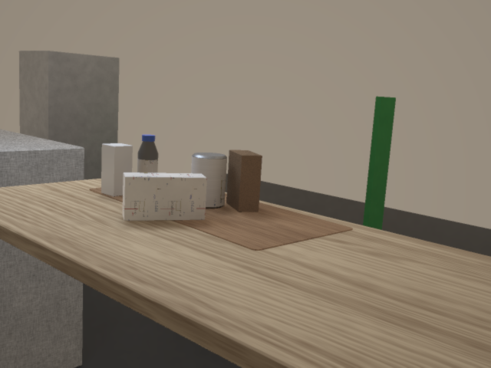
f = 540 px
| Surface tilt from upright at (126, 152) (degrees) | 0 |
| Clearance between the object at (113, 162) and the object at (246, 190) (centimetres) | 21.8 |
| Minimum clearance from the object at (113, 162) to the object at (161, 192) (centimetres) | 16.9 |
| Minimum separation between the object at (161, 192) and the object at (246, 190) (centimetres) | 8.5 |
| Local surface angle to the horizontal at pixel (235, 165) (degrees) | 90 |
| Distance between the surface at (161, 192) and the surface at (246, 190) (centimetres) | 19.3 |
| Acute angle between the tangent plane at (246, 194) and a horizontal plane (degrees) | 90 |
